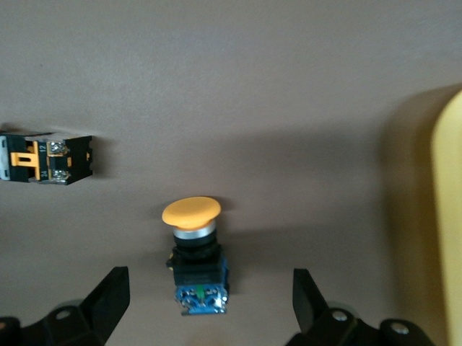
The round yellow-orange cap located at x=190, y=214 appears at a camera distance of 179 millimeters.
